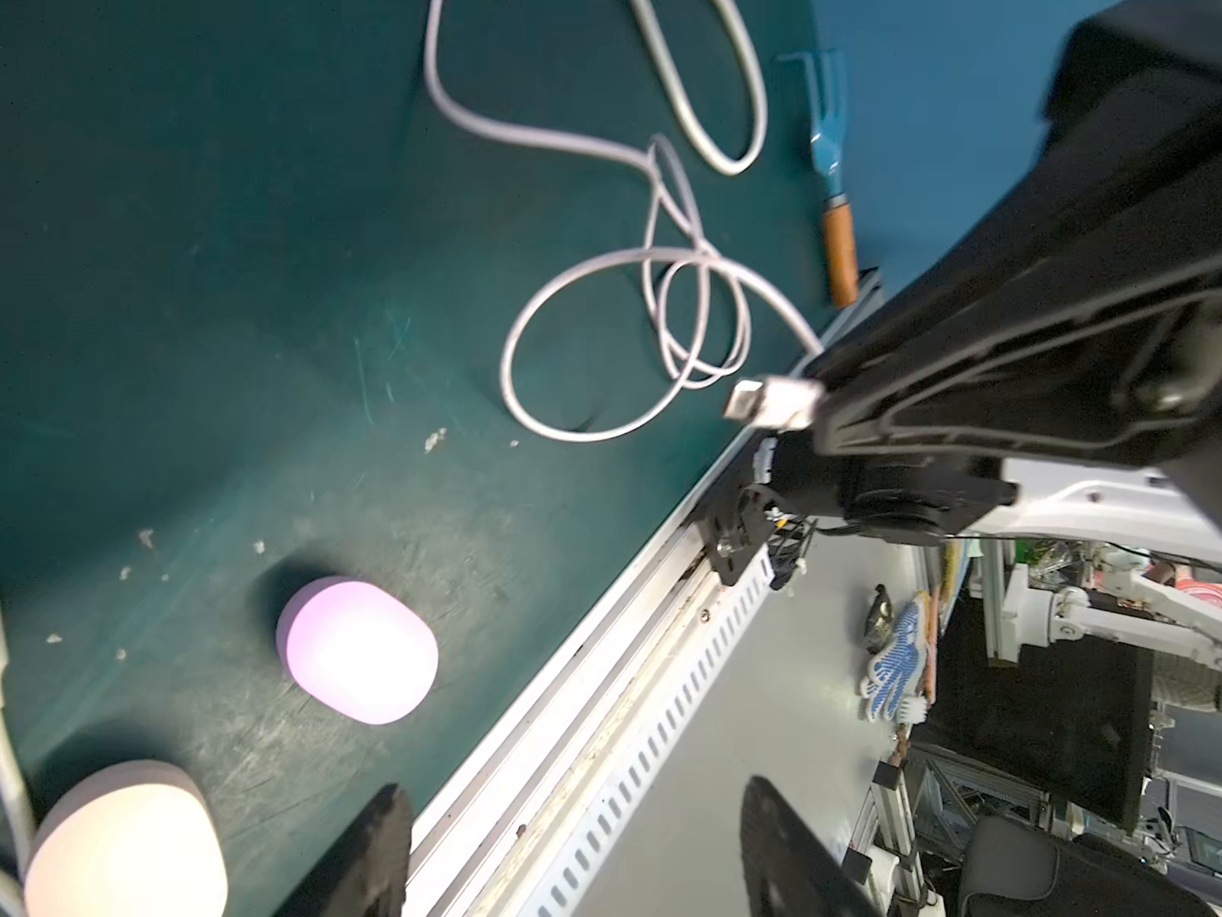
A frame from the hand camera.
The real-world length of the pink charger block comes to approximately 60 mm.
